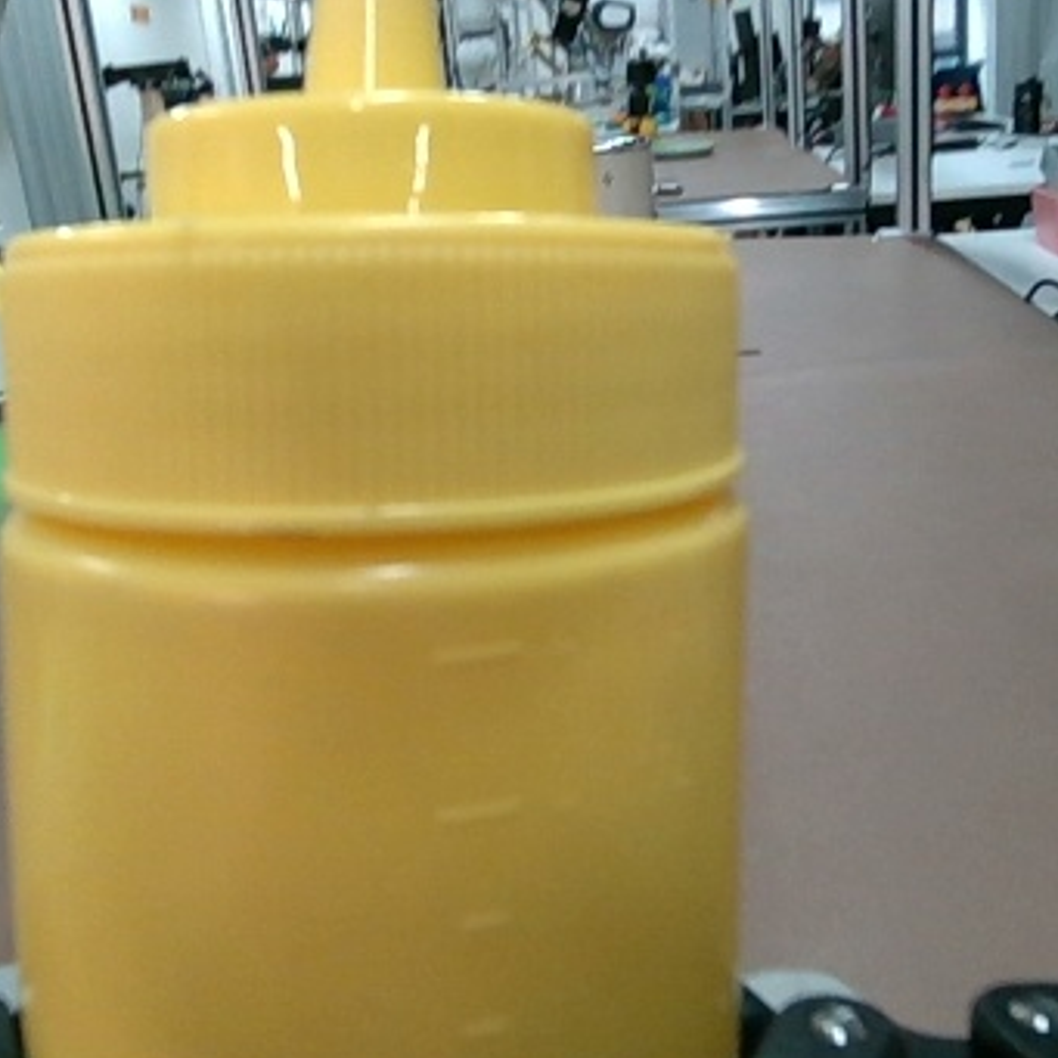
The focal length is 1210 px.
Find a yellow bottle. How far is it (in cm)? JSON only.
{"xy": [367, 646], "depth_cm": 7.2}
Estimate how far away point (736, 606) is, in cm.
8.8
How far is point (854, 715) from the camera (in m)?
0.47
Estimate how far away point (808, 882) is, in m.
0.37
